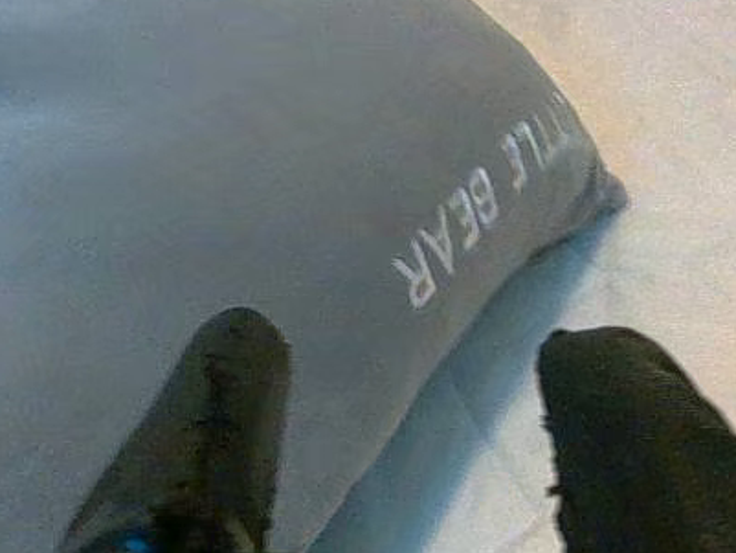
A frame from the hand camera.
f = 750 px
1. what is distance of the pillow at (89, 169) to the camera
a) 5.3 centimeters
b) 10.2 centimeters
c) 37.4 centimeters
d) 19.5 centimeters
d
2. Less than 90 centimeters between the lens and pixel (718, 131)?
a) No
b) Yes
b
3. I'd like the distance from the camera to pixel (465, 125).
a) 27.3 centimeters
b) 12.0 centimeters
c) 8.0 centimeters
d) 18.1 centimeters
a
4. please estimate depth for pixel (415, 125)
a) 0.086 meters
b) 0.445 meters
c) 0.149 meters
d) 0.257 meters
d
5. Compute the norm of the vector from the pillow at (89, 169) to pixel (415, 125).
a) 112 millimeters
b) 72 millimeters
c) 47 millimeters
a
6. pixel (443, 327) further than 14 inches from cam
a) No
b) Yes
a
